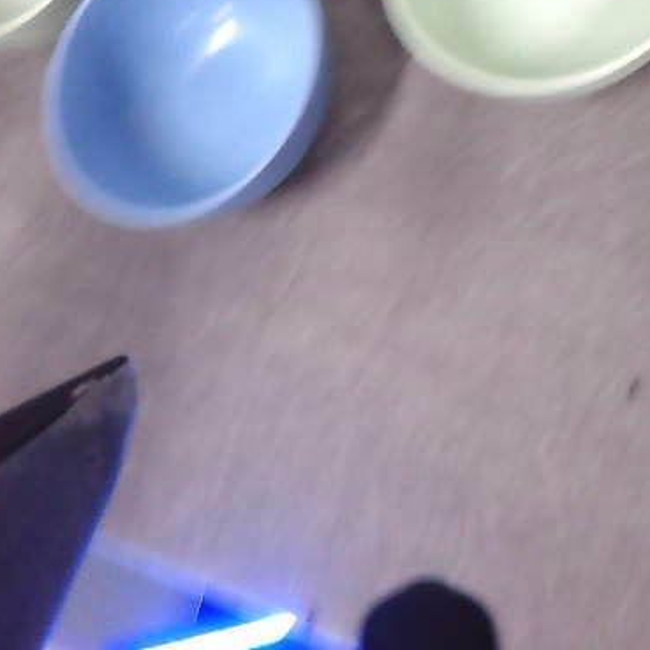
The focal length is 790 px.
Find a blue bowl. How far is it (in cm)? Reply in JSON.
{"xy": [184, 71], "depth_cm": 41.2}
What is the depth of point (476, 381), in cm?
33.8
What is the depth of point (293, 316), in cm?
37.1
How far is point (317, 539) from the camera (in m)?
0.343
